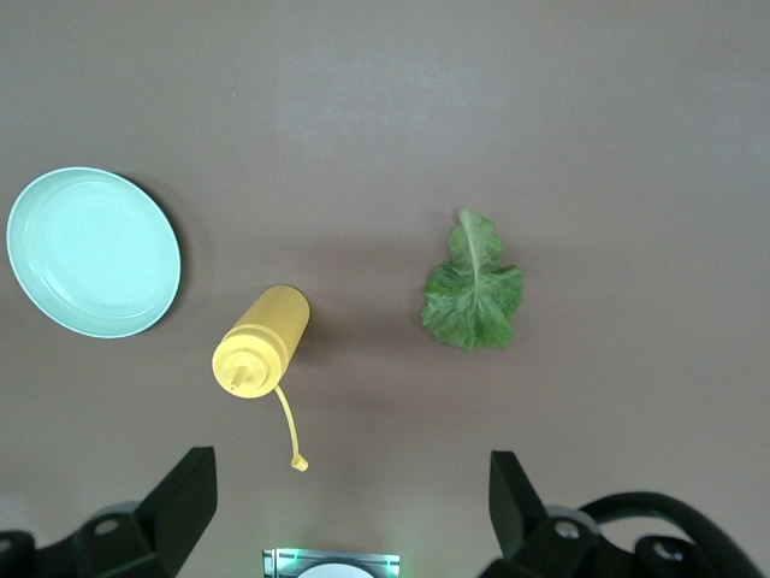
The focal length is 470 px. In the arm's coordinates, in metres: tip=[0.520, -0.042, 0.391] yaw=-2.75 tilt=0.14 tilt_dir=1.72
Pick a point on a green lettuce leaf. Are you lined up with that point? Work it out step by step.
Green lettuce leaf: at (472, 294)
Going straight down, the gripper lands at: (385, 258)
Error right in the picture ≈ 0.099 m
Error up in the picture ≈ -0.040 m
Picture right, in the arm's axes = (cos(yaw), sin(yaw)) = (cos(-2.75), sin(-2.75)) = (-0.924, -0.382)
Picture up, in the arm's axes = (-sin(yaw), cos(yaw)) = (0.382, -0.924)
Move = error right × picture right + error up × picture up = 0.099 × (-0.924, -0.382) + (-0.040) × (0.382, -0.924) = (-0.107, -0.001) m
Goal = tip + move = (0.520, -0.042) + (-0.107, -0.001) = (0.413, -0.043) m
Length of the move = √((-0.107)² + (-0.001)²) = 0.107 m
Lined up (within 0.02 m)? 0.107 ≥ 0.02, so no
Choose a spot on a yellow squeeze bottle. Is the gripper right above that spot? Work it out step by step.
Yellow squeeze bottle: at (253, 355)
Going straight down, the gripper lands at: (385, 258)
Error right in the picture ≈ -0.110 m
Error up in the picture ≈ -0.051 m
Picture right, in the arm's axes = (cos(yaw), sin(yaw)) = (cos(-2.75), sin(-2.75)) = (-0.924, -0.382)
Picture up, in the arm's axes = (-sin(yaw), cos(yaw)) = (0.382, -0.924)
Move = error right × picture right + error up × picture up = -0.110 × (-0.924, -0.382) + (-0.051) × (0.382, -0.924) = (0.082, 0.089) m
Goal = tip + move = (0.520, -0.042) + (0.082, 0.089) = (0.602, 0.047) m
Length of the move = √(0.082² + 0.089²) = 0.121 m
Lined up (within 0.02 m)? 0.121 ≥ 0.02, so no
